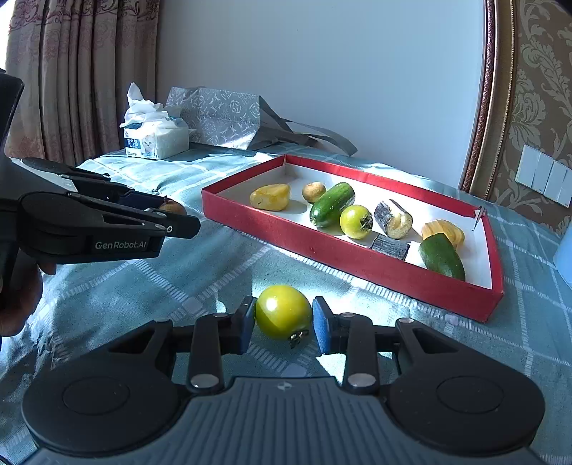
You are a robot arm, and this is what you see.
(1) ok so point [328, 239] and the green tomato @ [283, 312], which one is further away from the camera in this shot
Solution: Point [328, 239] is more distant.
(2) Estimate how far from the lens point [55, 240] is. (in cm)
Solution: Roughly 8.5 cm.
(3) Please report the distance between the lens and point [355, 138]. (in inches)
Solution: Approximately 27.0 in.
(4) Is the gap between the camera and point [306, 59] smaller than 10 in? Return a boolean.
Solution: false
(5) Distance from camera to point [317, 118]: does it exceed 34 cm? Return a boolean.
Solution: true
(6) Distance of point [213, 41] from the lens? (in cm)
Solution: Looks like 77.4 cm.
